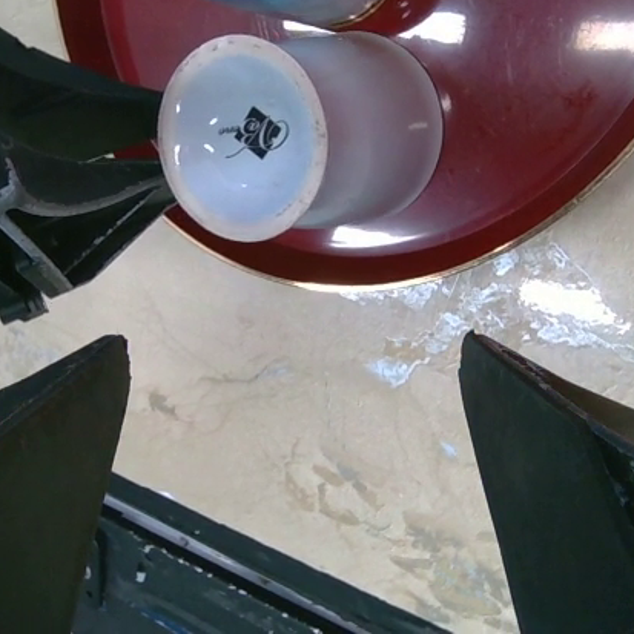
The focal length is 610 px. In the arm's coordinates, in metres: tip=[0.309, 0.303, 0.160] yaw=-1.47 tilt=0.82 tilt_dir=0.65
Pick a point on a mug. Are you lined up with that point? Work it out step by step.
Mug: at (313, 134)
Where the gripper would land if it went straight down: (435, 267)
Offset right in the picture ≈ -0.017 m
Offset up in the picture ≈ 0.052 m
Picture right, in the arm's axes = (cos(yaw), sin(yaw)) = (cos(-1.47), sin(-1.47)) = (0.101, -0.995)
Picture up, in the arm's axes = (-sin(yaw), cos(yaw)) = (0.995, 0.101)
Move = offset right × picture right + offset up × picture up = -0.017 × (0.101, -0.995) + 0.052 × (0.995, 0.101) = (0.050, 0.022) m
New position = tip + move = (0.309, 0.303) + (0.050, 0.022) = (0.359, 0.325) m
Distance to move = √(0.050² + 0.022²) = 0.055 m
Lined up (within 0.02 m)? 0.055 ≥ 0.02, so no
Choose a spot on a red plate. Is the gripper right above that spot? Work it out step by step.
Red plate: at (559, 16)
Where the gripper would land if it went straight down: (435, 267)
Offset right in the picture ≈ 0.038 m
Offset up in the picture ≈ 0.099 m
Picture right, in the arm's axes = (cos(yaw), sin(yaw)) = (cos(-1.47), sin(-1.47)) = (0.101, -0.995)
Picture up, in the arm's axes = (-sin(yaw), cos(yaw)) = (0.995, 0.101)
Move = offset right × picture right + offset up × picture up = 0.038 × (0.101, -0.995) + 0.099 × (0.995, 0.101) = (0.102, -0.028) m
New position = tip + move = (0.309, 0.303) + (0.102, -0.028) = (0.411, 0.275) m
Distance to move = √(0.102² + (-0.028)²) = 0.106 m
Lined up (within 0.02 m)? 0.106 ≥ 0.02, so no
